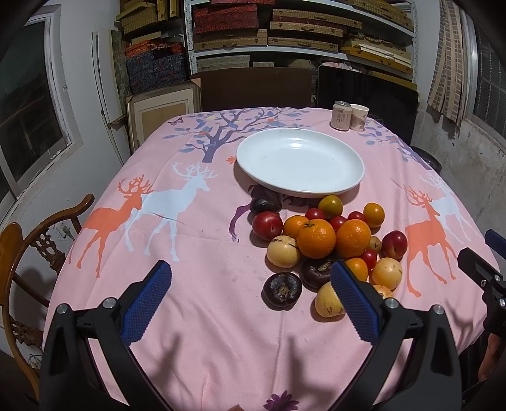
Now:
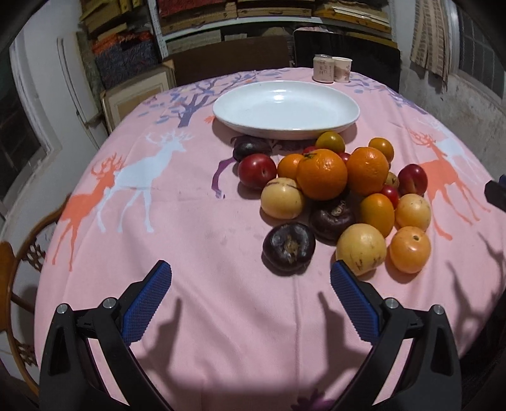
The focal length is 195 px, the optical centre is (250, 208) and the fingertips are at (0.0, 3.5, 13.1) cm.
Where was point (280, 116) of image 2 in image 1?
[293, 173]
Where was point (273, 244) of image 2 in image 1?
[271, 287]
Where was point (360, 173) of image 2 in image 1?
[345, 242]
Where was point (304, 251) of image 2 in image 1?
[292, 295]
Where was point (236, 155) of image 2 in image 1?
[252, 208]
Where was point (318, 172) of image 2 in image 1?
[312, 240]
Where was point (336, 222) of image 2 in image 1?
[320, 276]
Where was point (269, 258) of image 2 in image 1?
[267, 296]
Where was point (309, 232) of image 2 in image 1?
[298, 282]
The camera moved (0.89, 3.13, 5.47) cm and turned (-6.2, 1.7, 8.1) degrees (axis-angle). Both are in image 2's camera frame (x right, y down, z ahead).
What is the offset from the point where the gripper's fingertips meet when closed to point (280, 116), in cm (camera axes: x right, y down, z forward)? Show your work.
In image 1: (293, 173)
Lens distortion: too large to triangulate
Depth ≈ 31.0 cm
Right of the camera ≈ 5.3 cm
Down from the camera ≈ -16.0 cm
Offset = (right, down, depth) - fingertips = (5.3, -16.0, 31.0) - (0.0, 3.5, 13.1) = (5.3, -19.5, 17.9) cm
Between the fingers? no
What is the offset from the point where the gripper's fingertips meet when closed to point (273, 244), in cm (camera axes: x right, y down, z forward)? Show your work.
In image 1: (271, 287)
Lens distortion: too large to triangulate
Depth ≈ 14.4 cm
Right of the camera = (x - centre x) * depth / focal length = (273 - 250) * 14.4 / 195 = 1.7 cm
Down from the camera = (y - centre y) * depth / focal length = (244 - 208) * 14.4 / 195 = 2.7 cm
Offset = (right, down, depth) - fingertips = (1.7, 2.7, 14.4) - (0.0, 3.5, 13.1) = (1.7, -0.8, 1.3) cm
Between the fingers? maybe
